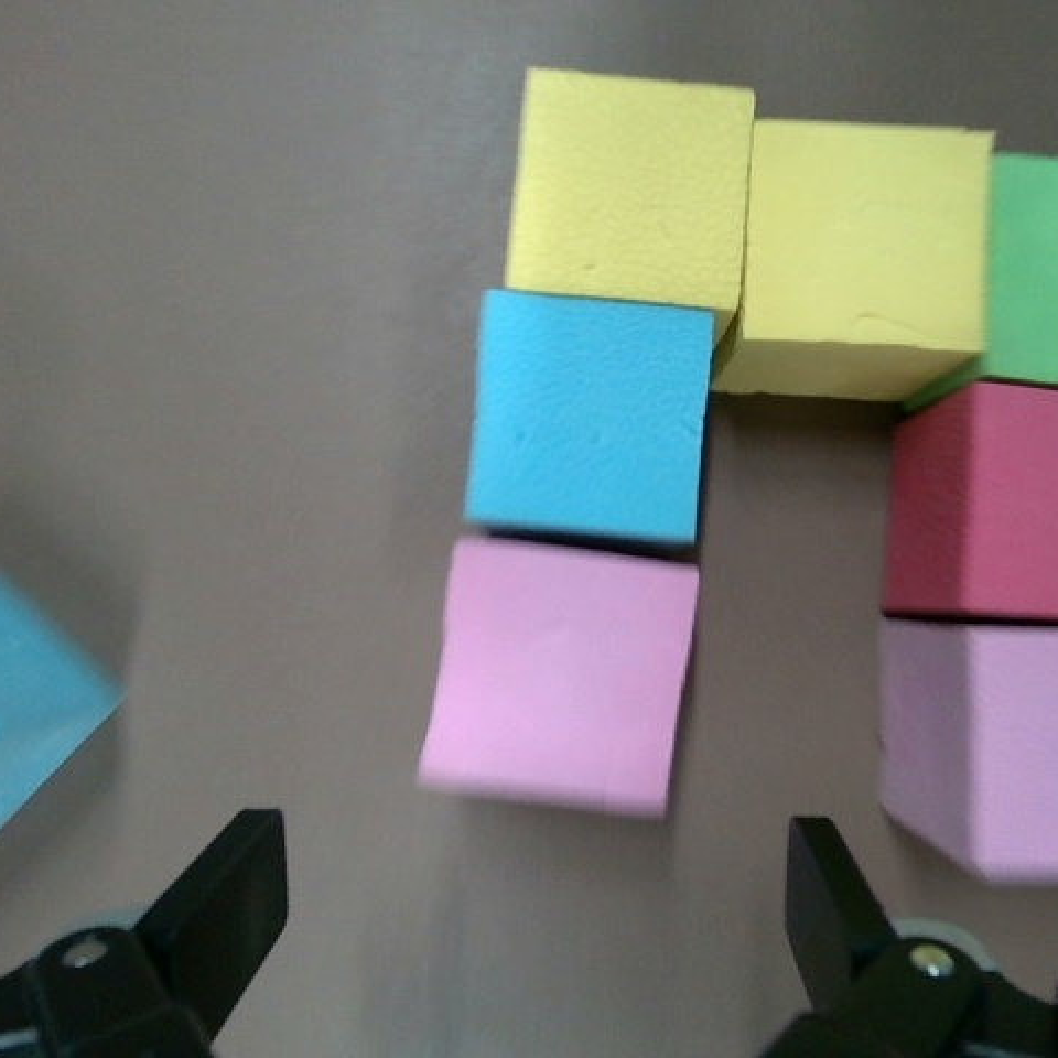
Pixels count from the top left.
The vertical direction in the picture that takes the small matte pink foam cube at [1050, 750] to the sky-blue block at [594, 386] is up.
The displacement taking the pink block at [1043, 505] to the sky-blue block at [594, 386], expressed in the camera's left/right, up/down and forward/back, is 0.11 m to the left, 0.03 m up and 0.00 m back.
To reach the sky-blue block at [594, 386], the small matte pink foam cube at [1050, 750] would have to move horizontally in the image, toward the left.
